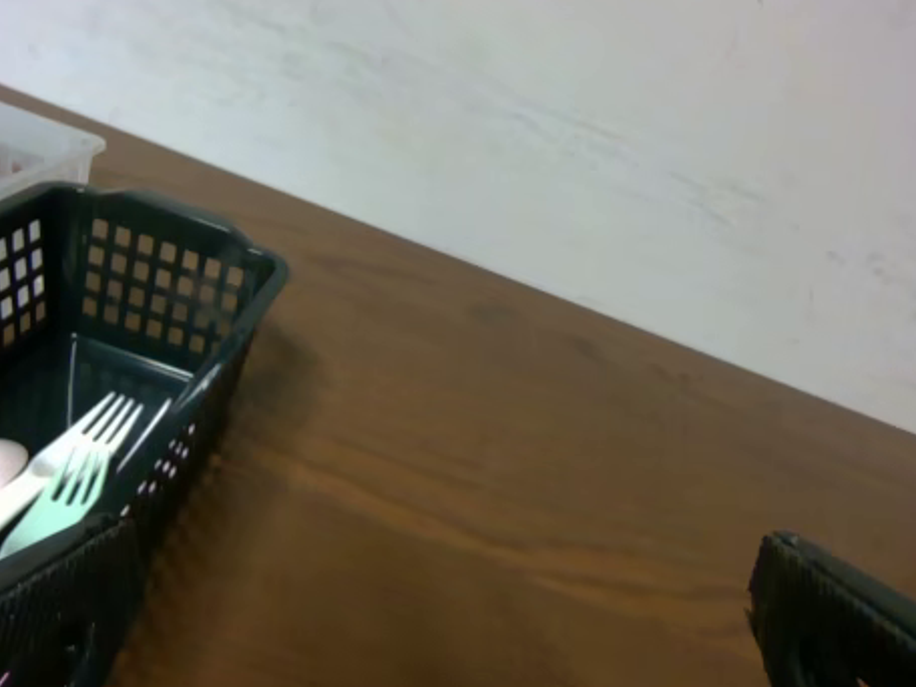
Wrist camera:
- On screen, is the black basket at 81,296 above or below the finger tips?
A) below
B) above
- B) above
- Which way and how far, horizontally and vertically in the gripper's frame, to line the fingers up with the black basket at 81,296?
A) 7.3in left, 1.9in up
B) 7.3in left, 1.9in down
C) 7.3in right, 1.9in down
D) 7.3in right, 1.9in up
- B) 7.3in left, 1.9in down
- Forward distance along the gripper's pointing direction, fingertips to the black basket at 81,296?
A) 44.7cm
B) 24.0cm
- B) 24.0cm
